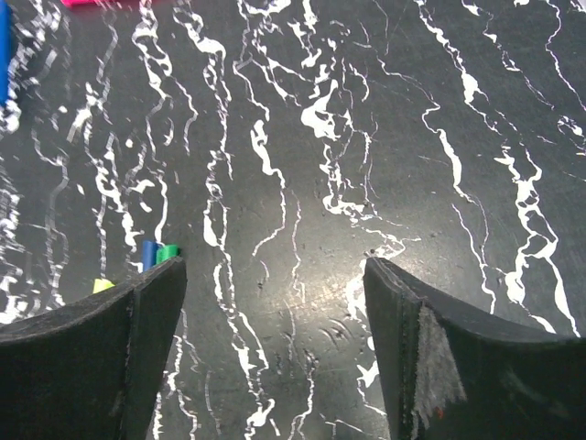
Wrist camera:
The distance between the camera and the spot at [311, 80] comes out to 31.7 centimetres.
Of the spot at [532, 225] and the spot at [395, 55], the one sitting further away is the spot at [395, 55].
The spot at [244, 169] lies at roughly 30.1 centimetres from the camera.
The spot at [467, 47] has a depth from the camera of 30.2 centimetres.
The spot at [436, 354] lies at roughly 7.8 centimetres from the camera.
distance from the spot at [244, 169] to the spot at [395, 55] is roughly 16.4 centimetres
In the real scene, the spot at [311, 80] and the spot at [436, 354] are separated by 28.5 centimetres, point to point.
